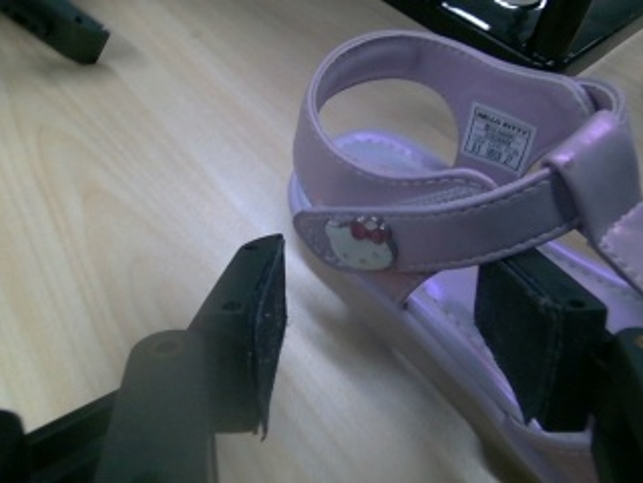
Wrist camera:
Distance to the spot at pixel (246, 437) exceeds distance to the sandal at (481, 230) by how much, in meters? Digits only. 0.043
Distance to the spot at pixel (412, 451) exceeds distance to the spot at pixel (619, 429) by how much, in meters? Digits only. 0.049
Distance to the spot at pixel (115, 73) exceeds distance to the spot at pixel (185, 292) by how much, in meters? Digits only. 0.061
